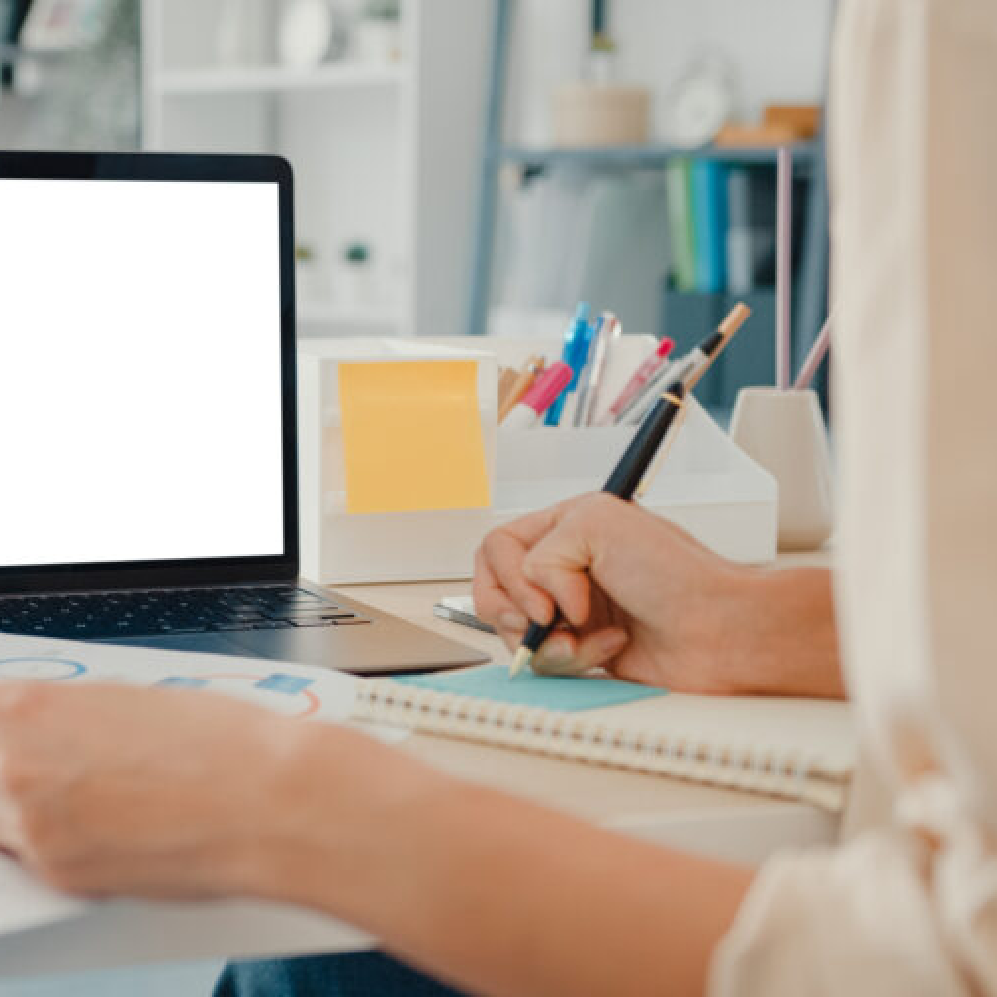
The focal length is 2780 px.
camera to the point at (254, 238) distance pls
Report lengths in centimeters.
Roughly 128.4 centimeters from the viewpoint.

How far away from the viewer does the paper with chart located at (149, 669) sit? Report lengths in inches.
Estimated at 42.5 inches.

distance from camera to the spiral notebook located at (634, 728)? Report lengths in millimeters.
That's 975 millimeters.

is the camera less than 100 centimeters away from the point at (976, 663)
Yep.

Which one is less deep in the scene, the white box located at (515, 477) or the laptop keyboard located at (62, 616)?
The laptop keyboard sits closer.

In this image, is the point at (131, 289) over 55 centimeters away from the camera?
Yep.

